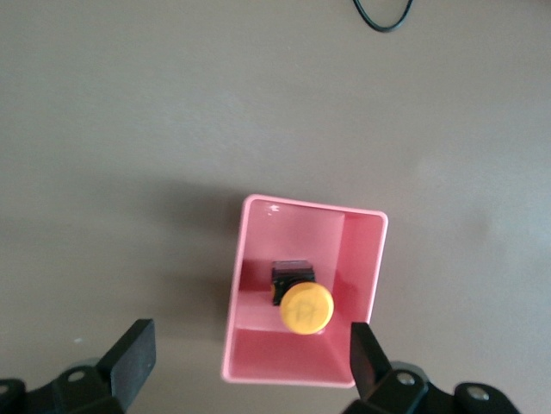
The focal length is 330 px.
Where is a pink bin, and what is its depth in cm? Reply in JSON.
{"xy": [339, 239], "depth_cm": 31.9}
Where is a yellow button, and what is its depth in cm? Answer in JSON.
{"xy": [306, 306], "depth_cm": 24.0}
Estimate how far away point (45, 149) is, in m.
0.28
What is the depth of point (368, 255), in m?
0.27
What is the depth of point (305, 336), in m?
0.32
